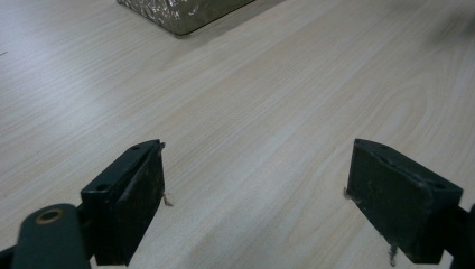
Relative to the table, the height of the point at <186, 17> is 0.8 in.
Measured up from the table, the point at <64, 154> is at 0.0 in.
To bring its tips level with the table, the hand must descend 1.7 in.
